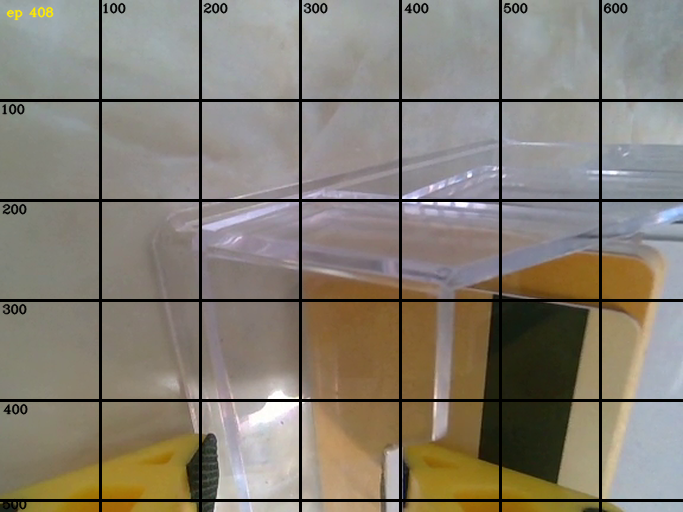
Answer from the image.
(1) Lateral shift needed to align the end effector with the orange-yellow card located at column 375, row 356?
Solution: 0.013 metres to the right
